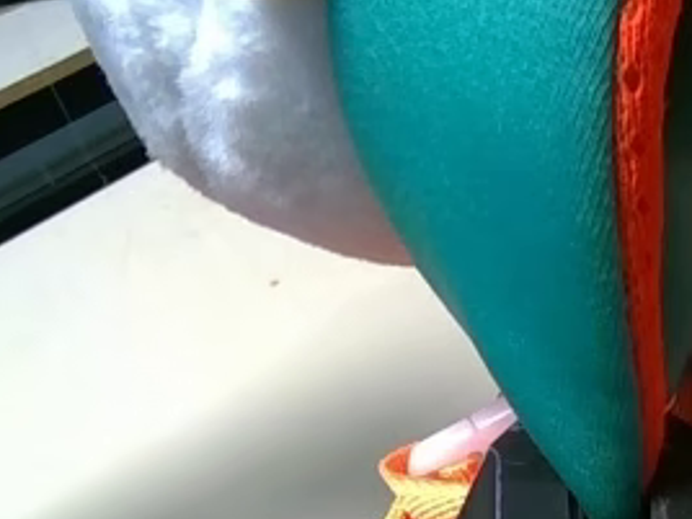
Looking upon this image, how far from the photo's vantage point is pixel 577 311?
0.288 feet

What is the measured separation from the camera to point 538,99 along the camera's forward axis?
83mm

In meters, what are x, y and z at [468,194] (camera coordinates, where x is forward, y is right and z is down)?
(0.091, 0.011, -0.006)

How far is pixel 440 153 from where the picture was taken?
0.303ft

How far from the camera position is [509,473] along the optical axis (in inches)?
3.92

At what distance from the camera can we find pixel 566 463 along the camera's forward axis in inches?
3.76

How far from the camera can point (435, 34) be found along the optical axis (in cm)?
8.9

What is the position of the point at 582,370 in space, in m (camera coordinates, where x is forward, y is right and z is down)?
(0.090, 0.021, 0.010)

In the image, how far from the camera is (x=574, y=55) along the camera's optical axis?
7.9 cm

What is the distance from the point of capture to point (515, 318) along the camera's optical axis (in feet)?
0.30

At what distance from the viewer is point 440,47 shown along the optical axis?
8.9 centimetres

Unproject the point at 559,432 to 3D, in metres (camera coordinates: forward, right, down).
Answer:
(0.095, 0.020, 0.016)

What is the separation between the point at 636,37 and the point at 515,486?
4.5 cm
